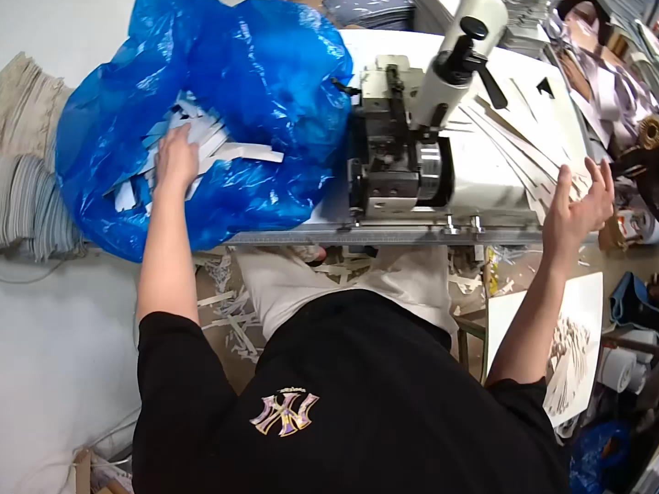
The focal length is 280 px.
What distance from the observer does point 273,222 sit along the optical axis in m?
0.499

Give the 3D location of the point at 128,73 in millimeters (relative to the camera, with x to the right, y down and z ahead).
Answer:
(-330, -296, 315)

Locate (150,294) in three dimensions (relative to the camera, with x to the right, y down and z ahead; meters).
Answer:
(-0.240, 0.065, 0.322)

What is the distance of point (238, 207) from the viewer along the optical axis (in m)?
0.494

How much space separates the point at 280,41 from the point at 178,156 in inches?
10.70

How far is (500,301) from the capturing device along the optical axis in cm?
68.1

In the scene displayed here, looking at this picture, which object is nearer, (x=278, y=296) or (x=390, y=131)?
(x=390, y=131)

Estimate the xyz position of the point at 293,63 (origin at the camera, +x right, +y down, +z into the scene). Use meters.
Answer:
(-0.056, -0.317, 0.409)

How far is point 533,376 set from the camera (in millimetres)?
299

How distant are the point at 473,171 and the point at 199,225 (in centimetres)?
49.3

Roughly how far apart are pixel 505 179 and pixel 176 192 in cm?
51.4

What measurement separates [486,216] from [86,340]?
0.982 metres

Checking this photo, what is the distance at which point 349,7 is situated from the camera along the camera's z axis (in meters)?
1.008

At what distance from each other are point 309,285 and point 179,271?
0.368 metres

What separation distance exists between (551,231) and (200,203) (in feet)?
1.882

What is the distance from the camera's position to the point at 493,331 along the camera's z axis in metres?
0.673

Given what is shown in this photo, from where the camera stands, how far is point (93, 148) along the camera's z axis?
1.043 ft

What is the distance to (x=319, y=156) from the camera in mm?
475

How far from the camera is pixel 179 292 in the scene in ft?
1.119
